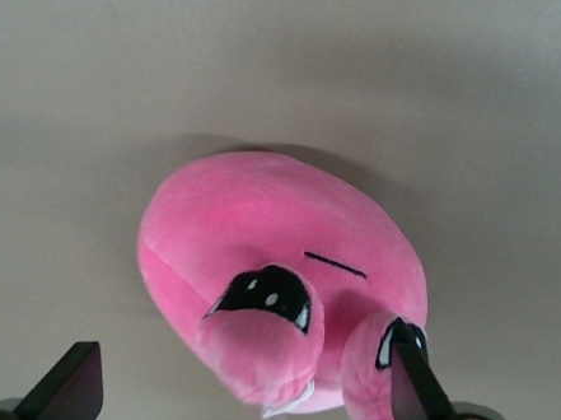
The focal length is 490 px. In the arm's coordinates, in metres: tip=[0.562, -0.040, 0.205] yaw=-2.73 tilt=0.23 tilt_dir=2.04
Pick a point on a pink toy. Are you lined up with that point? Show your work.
Pink toy: pixel (280, 273)
Spot straight below the gripper: (249, 319)
Gap right in the image ≈ 0.012 m
Gap up in the image ≈ 0.006 m
Image right, in the arm's axes = (cos(yaw), sin(yaw)) = (cos(-2.73), sin(-2.73)) = (-0.916, -0.400)
Image up, in the arm's axes = (-sin(yaw), cos(yaw)) = (0.400, -0.916)
Move = gap right * image right + gap up * image up = 0.012 * (-0.916, -0.400) + 0.006 * (0.400, -0.916) = (-0.009, -0.010) m
Goal = tip + move = (0.562, -0.040) + (-0.009, -0.010) = (0.553, -0.050) m
Distance to move = sqrt((-0.009)^2 + (-0.010)^2) = 0.013 m
Lined up (within 0.02 m)? 0.013 < 0.02, so yes
